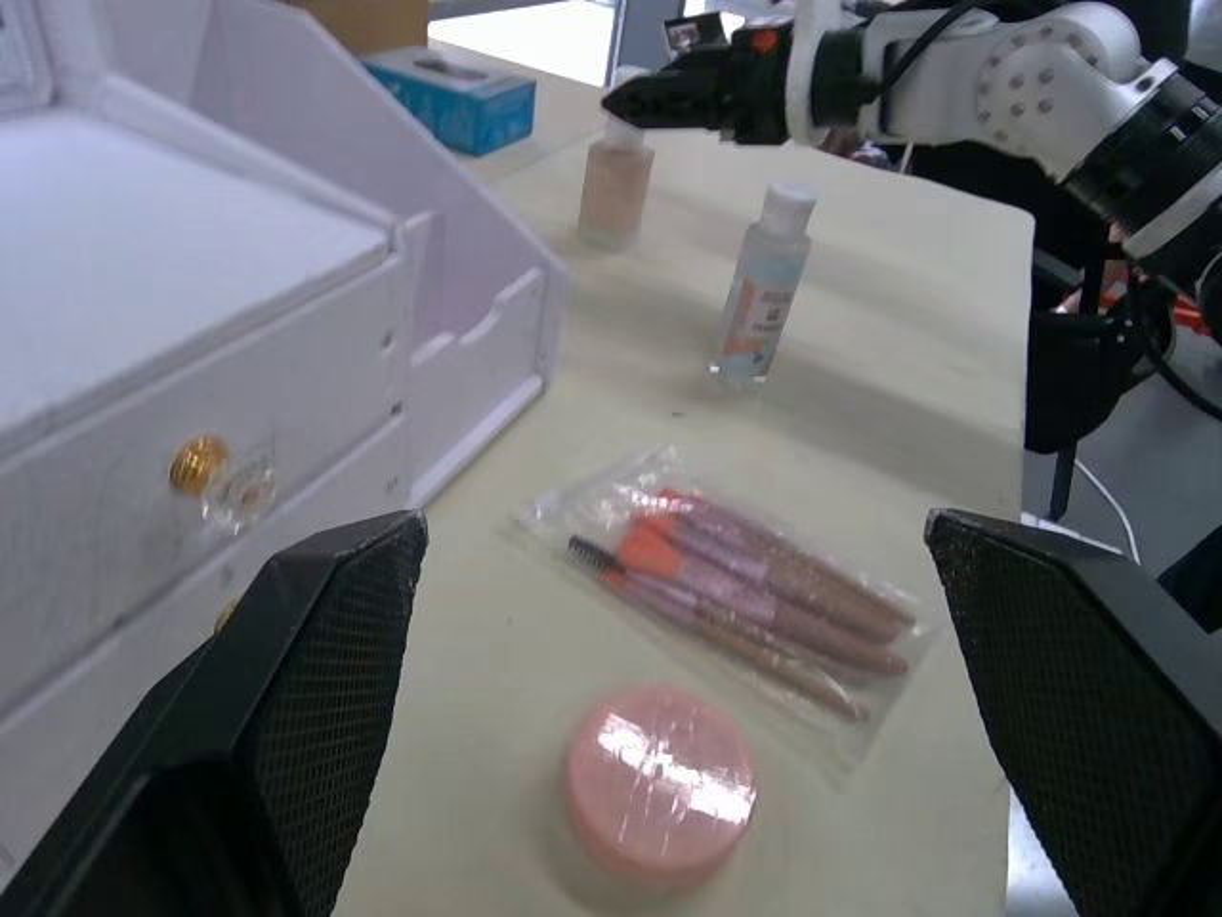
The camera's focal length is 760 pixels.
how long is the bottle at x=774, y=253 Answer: Approximately 10.9 cm.
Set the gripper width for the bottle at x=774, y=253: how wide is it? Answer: Approximately 3.1 cm.
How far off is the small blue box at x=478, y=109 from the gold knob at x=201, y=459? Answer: Approximately 48.5 cm.
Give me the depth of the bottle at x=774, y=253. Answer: Approximately 35.3 cm.
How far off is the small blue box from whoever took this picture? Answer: Approximately 57.7 cm.
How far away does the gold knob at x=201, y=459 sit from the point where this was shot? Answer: Approximately 17.0 cm.
